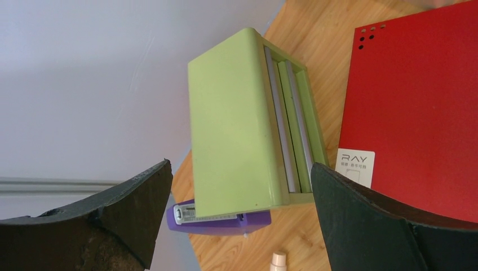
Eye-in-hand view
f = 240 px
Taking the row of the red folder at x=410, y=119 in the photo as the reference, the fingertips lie below it.
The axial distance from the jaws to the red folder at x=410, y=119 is 6.1 inches.
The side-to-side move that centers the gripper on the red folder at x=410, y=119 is 9.4 inches to the right.
